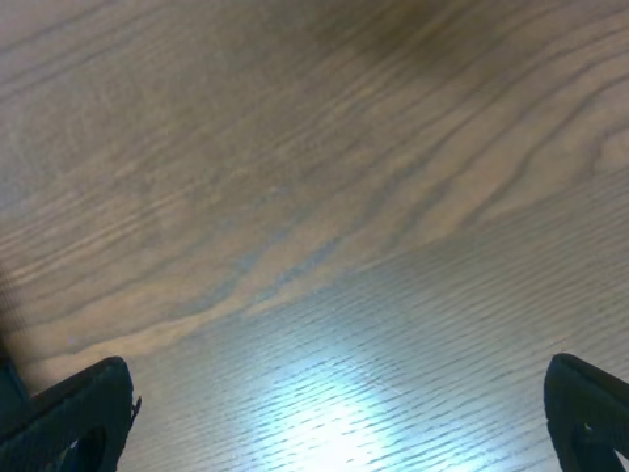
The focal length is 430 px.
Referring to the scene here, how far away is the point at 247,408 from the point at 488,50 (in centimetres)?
25.7

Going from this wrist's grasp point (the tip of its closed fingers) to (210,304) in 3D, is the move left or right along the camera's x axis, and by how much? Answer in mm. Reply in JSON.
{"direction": "left", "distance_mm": 69}

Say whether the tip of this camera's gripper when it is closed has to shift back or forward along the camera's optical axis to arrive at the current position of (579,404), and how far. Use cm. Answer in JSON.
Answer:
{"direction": "back", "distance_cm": 1.7}

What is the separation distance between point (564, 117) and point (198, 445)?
0.976ft

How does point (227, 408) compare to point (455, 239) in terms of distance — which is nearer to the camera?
point (455, 239)

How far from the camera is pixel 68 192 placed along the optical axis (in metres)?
0.285

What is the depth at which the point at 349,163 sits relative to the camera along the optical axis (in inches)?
9.82

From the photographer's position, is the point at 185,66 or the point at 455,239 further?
the point at 185,66

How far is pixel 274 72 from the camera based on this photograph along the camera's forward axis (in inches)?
10.01

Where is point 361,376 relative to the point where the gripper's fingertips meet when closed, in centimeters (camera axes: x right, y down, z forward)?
(2.5, 5.1, 16.1)

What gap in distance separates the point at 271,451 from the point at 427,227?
171 millimetres

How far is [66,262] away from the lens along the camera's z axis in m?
0.289

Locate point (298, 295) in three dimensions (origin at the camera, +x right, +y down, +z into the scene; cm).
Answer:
(-1.0, 3.6, 26.0)

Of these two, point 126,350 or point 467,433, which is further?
point 126,350

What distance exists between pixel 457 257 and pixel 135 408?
0.234m

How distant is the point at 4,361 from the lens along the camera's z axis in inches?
11.94

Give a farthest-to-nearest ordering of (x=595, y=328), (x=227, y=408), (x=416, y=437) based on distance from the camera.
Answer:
1. (x=227, y=408)
2. (x=416, y=437)
3. (x=595, y=328)

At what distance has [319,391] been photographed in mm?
262

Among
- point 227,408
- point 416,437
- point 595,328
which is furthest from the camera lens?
point 227,408

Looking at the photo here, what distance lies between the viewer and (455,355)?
9.64 inches

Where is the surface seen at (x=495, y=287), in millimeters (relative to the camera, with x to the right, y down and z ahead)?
(104, 29, 238)

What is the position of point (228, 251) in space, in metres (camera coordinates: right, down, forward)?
(-0.053, 0.009, 0.267)

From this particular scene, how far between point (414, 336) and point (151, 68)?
231 millimetres

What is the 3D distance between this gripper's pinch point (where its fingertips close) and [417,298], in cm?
16.2

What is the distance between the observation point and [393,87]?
0.793 feet

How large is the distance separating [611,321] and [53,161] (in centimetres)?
35.6

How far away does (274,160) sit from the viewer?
0.258 metres
